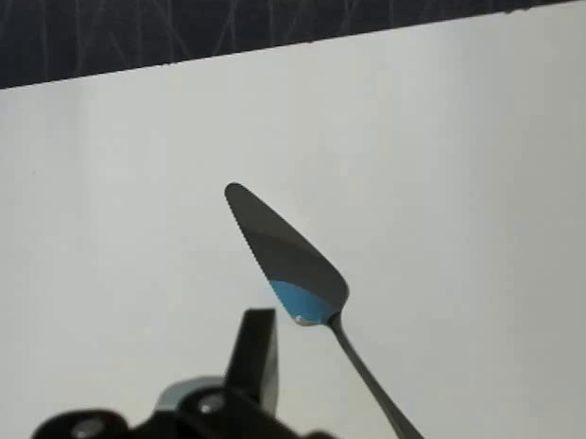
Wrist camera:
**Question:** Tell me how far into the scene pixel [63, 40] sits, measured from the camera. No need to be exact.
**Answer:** 197 cm.

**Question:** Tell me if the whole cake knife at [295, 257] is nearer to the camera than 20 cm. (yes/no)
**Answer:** no

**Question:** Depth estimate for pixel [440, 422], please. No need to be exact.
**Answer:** Estimated at 43 cm.

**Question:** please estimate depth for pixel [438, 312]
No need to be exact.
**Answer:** That's 43 cm.

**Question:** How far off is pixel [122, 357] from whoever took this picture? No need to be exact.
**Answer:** Looks like 55 cm.

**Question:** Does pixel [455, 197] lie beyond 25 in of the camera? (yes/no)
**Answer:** no

